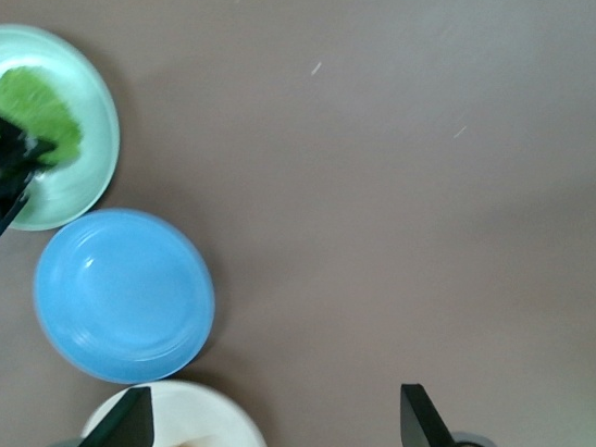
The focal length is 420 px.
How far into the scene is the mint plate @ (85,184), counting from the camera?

445 mm

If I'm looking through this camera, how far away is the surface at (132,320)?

477 mm

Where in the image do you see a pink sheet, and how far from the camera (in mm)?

Not in frame

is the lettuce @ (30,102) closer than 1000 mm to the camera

Yes

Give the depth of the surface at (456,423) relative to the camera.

480 mm

